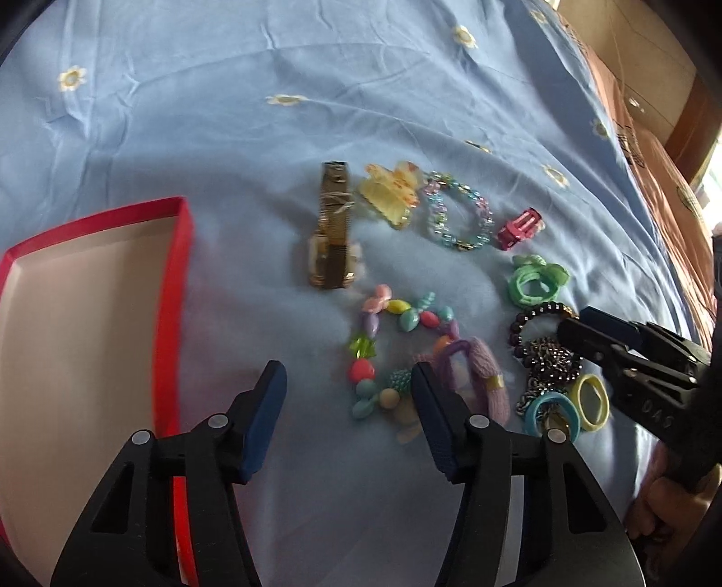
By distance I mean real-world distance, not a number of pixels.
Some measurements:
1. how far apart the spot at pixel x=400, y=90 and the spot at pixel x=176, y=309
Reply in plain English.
About 0.343 meters, straight-line.
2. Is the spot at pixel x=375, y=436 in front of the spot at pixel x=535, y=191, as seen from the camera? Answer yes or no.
Yes
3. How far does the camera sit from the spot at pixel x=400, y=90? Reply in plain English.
The spot at pixel x=400, y=90 sits about 0.276 meters away.
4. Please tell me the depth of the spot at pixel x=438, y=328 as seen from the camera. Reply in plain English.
0.140 meters or so.
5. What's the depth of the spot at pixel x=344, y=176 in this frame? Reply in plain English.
0.118 meters from the camera.
